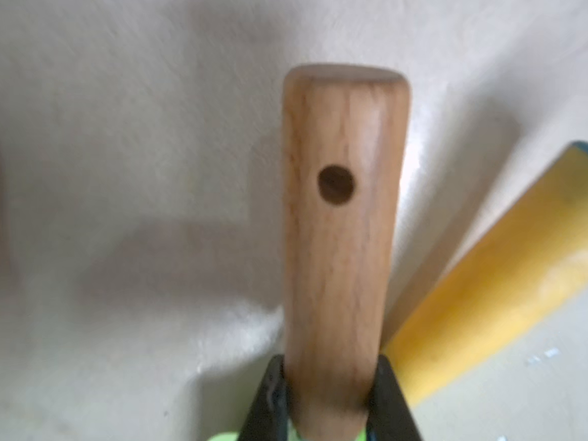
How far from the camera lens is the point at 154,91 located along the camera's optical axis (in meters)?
0.078

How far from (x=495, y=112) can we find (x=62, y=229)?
0.115 m

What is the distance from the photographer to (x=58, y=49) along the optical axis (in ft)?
0.242

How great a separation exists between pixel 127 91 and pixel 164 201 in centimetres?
2.5

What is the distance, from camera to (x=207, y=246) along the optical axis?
0.313 ft

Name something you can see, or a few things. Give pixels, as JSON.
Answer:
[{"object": "wooden-handle shovel", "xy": [344, 251]}]

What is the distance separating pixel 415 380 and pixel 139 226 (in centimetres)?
8.7

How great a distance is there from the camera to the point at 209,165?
8.6 cm

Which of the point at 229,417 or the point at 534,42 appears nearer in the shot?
the point at 534,42

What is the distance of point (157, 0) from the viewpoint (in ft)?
0.234

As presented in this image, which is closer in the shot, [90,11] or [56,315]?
[90,11]

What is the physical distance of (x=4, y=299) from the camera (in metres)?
0.097

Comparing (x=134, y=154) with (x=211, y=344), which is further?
(x=211, y=344)

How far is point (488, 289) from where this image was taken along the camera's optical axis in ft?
0.272

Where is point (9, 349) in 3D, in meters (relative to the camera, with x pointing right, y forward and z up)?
(-0.073, 0.104, -0.031)

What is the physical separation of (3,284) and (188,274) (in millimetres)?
42

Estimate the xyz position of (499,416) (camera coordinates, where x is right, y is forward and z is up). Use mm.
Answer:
(91, 147, -80)

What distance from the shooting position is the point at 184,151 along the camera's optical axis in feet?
0.277
